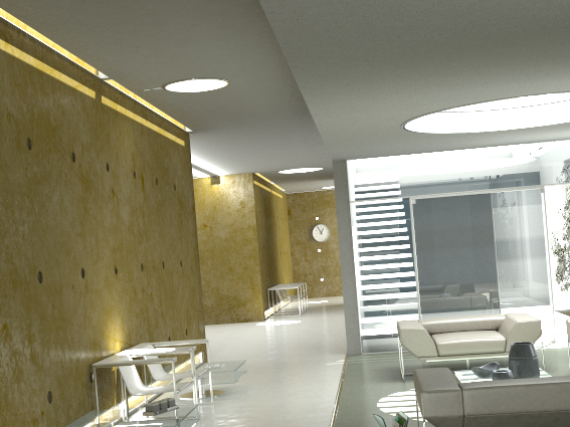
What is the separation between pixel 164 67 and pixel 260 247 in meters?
12.0

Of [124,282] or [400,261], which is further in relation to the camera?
[400,261]

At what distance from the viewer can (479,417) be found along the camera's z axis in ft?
17.8

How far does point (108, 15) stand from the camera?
648 centimetres

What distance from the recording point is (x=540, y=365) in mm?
10024

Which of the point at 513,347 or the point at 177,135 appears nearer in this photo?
the point at 513,347

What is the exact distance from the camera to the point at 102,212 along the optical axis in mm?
8294

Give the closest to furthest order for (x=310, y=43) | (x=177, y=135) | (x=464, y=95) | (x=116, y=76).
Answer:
1. (x=310, y=43)
2. (x=464, y=95)
3. (x=116, y=76)
4. (x=177, y=135)

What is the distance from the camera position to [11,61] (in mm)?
6435

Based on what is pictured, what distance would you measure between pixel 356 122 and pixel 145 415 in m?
3.59

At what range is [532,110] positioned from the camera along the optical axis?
10.3 metres

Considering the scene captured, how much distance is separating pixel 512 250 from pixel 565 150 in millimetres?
1516

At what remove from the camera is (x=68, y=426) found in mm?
6651

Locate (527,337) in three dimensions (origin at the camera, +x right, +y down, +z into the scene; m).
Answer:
(2.55, 1.30, 9.42)

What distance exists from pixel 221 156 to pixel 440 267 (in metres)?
5.35

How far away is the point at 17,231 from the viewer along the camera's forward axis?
624 cm

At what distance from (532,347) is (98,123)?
4.48 metres

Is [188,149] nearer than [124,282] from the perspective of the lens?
No

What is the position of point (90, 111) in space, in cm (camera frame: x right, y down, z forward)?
(-180, -95, 825)

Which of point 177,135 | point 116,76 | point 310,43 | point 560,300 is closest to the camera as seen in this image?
point 310,43

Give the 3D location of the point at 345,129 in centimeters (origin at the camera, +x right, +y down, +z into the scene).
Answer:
(62, -86, 922)

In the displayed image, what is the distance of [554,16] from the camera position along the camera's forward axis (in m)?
5.16

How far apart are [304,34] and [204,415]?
14.8 feet
